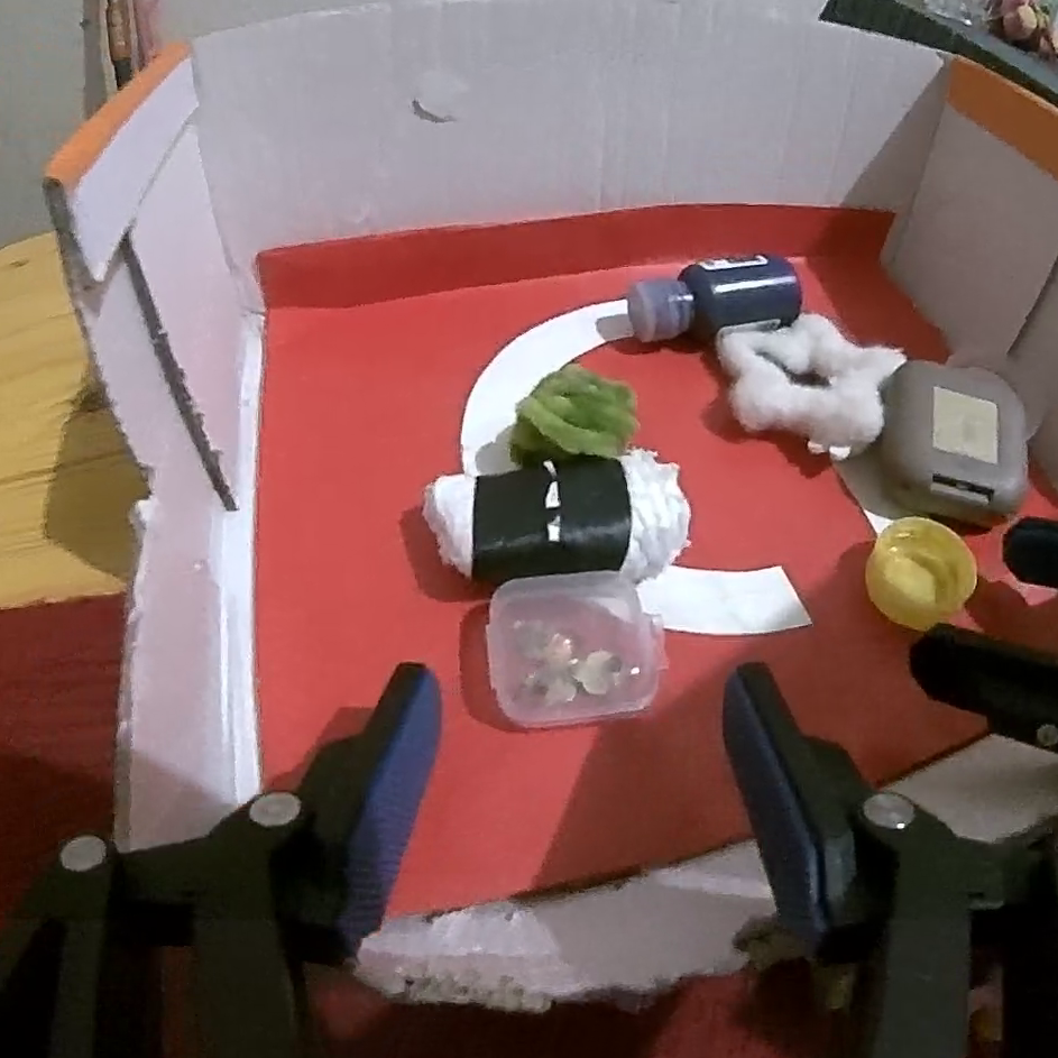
> Give your best guess for how wide the green fuzzy tuft at pixel column 573, row 417 is.
1.3 inches
